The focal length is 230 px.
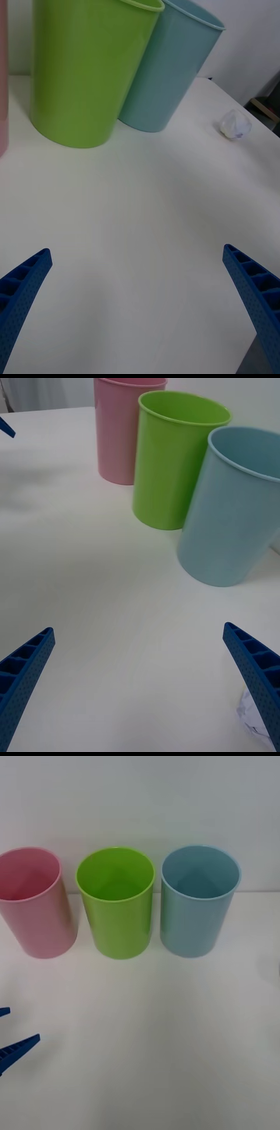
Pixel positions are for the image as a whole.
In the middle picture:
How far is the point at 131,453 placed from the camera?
0.55 meters

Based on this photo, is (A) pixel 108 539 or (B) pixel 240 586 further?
(A) pixel 108 539

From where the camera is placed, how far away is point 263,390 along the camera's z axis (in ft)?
1.42

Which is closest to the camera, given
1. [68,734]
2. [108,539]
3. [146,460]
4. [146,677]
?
[68,734]

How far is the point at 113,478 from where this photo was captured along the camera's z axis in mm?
607

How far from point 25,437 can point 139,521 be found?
1.685 feet

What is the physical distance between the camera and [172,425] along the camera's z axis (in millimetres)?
348

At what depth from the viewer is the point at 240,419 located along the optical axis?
0.49m

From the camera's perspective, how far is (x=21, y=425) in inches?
30.43

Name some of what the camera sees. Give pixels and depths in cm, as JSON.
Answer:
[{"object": "trash", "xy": [253, 718], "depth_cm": 26.4}]

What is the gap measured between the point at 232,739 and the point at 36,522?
50.0 centimetres

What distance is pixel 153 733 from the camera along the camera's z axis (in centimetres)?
27.8

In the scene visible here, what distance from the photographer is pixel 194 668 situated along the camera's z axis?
33.2 cm

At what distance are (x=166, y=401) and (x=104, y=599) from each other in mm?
403

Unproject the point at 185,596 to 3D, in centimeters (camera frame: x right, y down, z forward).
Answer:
(8.6, 5.3, 41.0)

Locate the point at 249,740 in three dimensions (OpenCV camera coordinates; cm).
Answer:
(14.1, 21.7, 28.4)

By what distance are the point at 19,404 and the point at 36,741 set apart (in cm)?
291.5

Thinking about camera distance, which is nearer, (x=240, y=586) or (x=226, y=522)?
(x=226, y=522)
